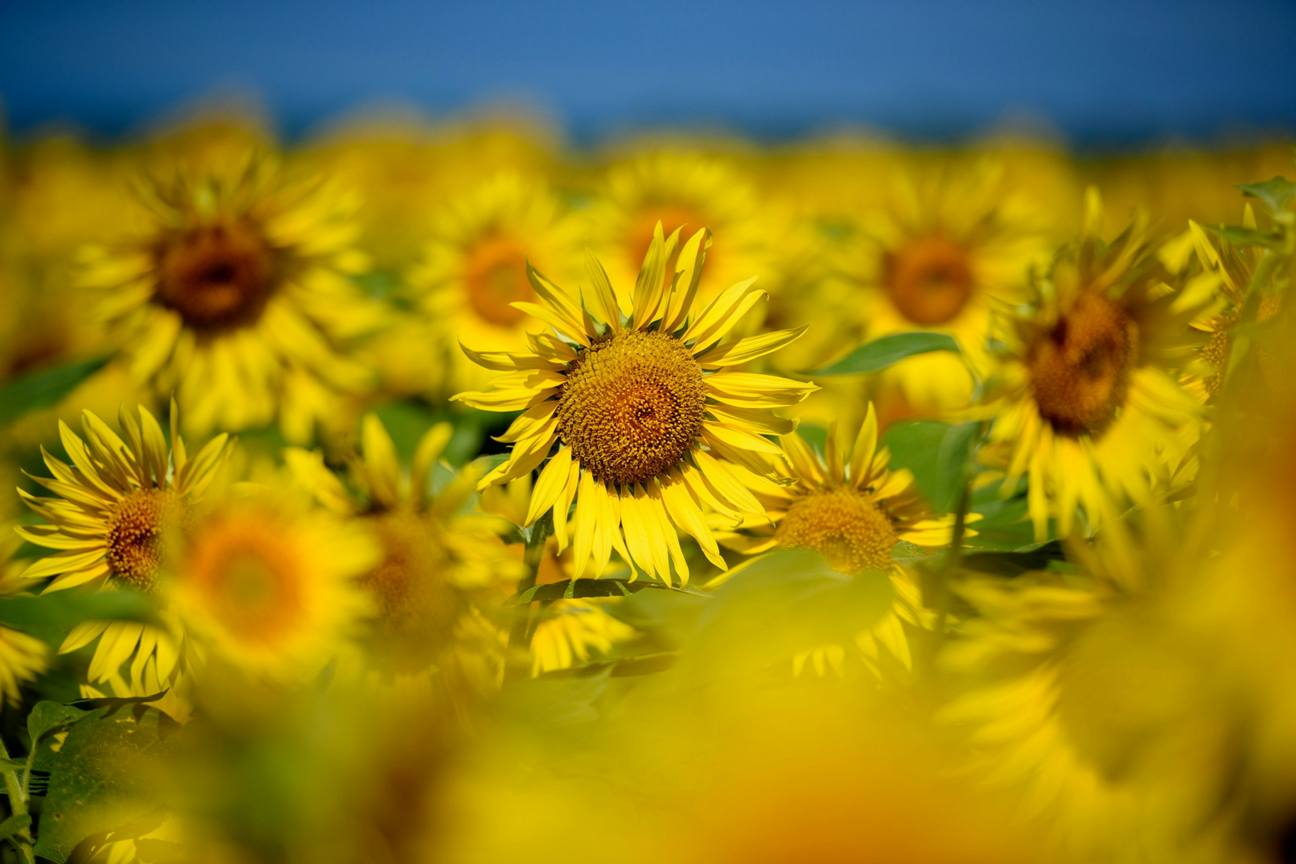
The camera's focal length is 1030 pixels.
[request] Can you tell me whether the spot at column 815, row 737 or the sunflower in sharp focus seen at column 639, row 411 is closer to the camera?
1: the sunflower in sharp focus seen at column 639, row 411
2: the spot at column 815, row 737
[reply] 2
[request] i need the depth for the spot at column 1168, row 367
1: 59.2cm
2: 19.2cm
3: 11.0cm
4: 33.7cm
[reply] 1
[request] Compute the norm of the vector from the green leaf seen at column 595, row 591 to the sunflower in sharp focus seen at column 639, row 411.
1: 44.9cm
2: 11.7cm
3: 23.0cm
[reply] 2
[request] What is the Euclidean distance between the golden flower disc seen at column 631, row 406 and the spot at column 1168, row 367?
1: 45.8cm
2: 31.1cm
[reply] 2
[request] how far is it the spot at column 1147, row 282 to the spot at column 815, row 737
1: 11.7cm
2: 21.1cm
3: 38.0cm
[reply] 3
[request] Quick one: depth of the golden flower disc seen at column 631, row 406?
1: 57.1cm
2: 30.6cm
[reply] 1
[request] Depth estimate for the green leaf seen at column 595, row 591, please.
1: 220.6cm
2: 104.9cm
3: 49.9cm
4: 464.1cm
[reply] 3
